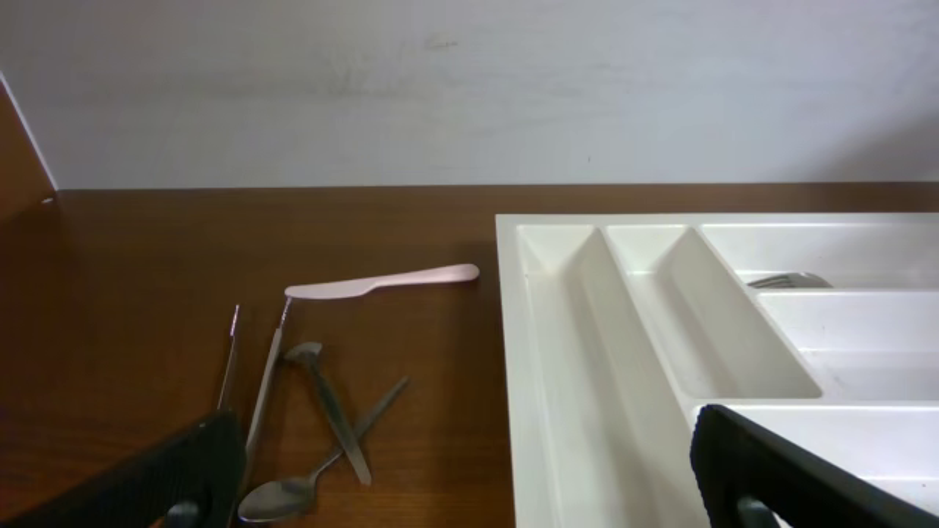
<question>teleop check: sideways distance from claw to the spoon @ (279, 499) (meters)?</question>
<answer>0.105 m left</answer>
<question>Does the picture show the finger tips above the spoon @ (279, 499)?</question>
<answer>Yes</answer>
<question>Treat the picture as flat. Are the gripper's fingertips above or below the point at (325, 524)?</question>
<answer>Above</answer>
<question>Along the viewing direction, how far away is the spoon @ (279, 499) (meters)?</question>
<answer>Around 0.259 m</answer>
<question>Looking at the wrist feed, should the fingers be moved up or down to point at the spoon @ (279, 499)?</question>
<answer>Down</answer>
